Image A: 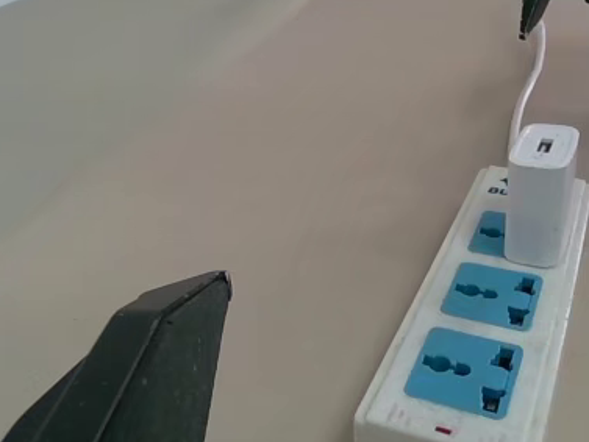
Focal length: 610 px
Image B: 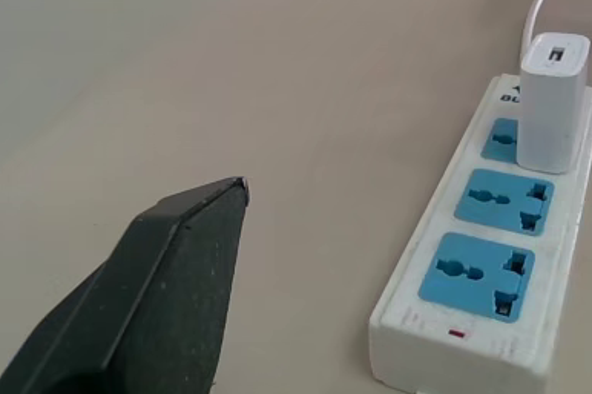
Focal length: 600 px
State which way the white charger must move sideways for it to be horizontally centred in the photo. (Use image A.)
left
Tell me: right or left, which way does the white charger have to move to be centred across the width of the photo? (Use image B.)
left
